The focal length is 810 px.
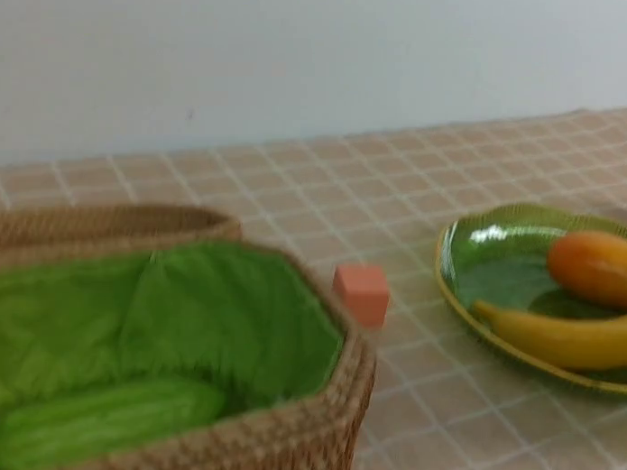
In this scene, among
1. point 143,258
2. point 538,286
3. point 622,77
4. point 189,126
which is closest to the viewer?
point 143,258

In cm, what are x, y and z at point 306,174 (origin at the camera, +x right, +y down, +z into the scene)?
(-0.7, -5.9, 79.8)

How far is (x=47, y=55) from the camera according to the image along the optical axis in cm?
72.5

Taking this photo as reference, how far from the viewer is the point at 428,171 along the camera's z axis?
2.770ft

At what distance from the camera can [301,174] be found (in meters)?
0.797

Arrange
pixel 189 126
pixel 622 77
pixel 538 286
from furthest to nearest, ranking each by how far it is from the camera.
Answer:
pixel 622 77 > pixel 189 126 > pixel 538 286

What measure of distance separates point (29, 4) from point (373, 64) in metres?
0.350

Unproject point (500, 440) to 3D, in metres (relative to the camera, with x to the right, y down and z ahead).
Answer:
(0.125, 0.139, 0.541)

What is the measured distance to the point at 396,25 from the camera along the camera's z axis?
869mm

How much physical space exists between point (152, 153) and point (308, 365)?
0.409m

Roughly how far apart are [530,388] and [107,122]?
0.456 meters

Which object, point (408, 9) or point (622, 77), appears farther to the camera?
point (622, 77)

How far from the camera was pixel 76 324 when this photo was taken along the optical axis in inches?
18.56

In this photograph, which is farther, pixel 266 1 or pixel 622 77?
pixel 622 77

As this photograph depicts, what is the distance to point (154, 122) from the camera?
80.8cm

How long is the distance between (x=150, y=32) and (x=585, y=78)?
0.591 metres

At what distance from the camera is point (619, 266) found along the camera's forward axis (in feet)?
2.053

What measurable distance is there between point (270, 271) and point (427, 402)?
16.9 centimetres

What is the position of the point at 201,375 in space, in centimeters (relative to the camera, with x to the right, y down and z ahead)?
(-6.5, 8.2, 48.9)

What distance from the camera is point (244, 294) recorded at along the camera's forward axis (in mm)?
482

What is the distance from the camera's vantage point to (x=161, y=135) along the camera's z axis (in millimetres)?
819

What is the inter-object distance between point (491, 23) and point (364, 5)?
17.8cm

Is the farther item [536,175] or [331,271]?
[536,175]
